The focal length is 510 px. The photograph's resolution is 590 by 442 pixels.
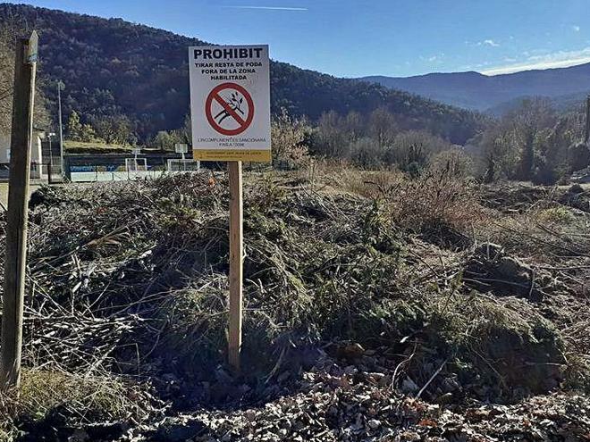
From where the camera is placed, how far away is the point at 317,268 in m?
5.39

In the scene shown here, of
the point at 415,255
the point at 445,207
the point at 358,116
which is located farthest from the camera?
the point at 358,116

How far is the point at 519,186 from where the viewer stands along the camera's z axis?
70.9ft

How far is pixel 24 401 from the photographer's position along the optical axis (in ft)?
10.3

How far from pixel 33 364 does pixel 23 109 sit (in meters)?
1.70

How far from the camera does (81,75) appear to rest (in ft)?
226

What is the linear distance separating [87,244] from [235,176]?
8.30 ft

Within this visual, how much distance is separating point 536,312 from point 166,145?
48200 mm

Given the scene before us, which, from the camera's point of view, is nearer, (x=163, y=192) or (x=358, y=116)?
(x=163, y=192)

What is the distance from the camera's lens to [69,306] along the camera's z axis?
444 cm

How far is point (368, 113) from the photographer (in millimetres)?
56661

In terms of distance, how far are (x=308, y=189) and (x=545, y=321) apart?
621cm

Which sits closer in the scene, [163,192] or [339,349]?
[339,349]

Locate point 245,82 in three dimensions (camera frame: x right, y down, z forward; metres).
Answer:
(-0.34, -0.96, 3.59)

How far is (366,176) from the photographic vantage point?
13.6 m

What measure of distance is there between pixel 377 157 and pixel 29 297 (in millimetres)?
25775

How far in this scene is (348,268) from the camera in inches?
203

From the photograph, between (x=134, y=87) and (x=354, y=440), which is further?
(x=134, y=87)

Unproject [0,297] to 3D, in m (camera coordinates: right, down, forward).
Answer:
(-2.24, 0.59, 4.09)

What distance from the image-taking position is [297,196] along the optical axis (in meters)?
8.85

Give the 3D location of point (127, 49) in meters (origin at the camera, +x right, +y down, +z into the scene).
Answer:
(-23.60, -24.30, 74.42)

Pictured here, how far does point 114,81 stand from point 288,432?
72437 millimetres

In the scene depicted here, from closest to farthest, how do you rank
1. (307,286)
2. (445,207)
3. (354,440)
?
(354,440)
(307,286)
(445,207)
